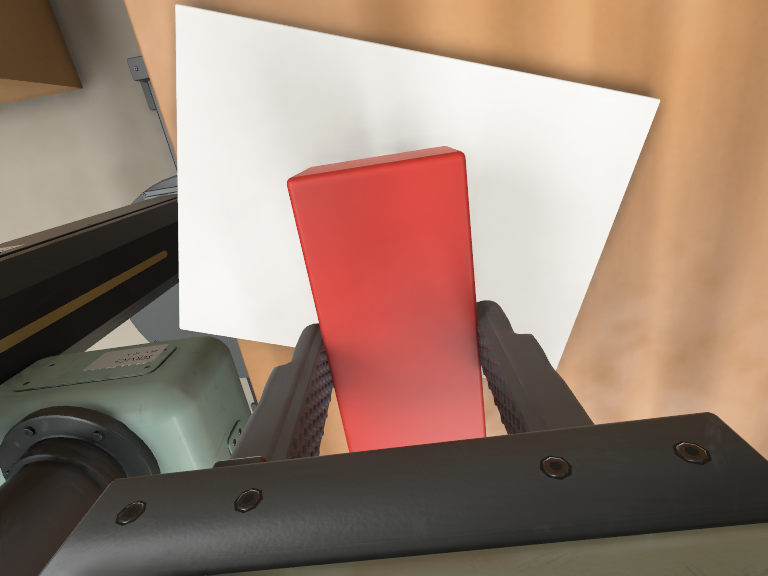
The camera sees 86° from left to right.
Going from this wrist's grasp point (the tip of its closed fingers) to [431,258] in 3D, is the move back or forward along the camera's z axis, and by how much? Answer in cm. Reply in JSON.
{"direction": "back", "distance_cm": 3.1}

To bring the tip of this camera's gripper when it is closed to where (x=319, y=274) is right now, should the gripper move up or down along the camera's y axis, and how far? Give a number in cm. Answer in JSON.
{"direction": "up", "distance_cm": 2.3}

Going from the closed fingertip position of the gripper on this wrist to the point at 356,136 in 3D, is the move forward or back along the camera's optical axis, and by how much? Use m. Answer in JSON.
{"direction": "forward", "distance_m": 0.031}

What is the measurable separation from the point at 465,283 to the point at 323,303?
0.048 metres

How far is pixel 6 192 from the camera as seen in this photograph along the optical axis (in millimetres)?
955

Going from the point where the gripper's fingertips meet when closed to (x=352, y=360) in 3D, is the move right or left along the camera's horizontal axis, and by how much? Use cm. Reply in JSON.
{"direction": "left", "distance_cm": 1.8}

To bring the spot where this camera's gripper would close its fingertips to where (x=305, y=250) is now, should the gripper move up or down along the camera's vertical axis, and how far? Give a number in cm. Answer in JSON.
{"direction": "up", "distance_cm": 3.1}

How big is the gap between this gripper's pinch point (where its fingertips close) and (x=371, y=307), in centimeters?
2.9

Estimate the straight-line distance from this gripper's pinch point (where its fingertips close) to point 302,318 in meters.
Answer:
0.086

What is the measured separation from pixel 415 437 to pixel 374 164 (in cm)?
10.3

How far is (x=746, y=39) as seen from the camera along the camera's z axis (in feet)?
0.603

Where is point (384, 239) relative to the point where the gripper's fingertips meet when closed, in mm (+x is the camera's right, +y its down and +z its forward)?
(-7, -34, -33)

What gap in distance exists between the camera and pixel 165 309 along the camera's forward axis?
793 millimetres

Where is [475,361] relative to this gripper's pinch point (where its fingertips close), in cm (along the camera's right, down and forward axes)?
(2.6, 0.8, -1.7)

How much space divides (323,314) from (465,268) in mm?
50

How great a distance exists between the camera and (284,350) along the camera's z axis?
24.7cm

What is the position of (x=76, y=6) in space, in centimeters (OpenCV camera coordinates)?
(-61.4, -56.2, 81.6)

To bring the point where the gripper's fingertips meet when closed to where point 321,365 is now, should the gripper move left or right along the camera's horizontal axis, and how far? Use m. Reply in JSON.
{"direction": "left", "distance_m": 0.028}

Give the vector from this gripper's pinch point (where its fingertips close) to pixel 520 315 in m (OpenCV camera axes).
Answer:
(0.069, -0.003, 0.064)

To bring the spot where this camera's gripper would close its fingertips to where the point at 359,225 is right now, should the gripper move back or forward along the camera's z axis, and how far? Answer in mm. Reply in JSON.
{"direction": "back", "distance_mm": 34}
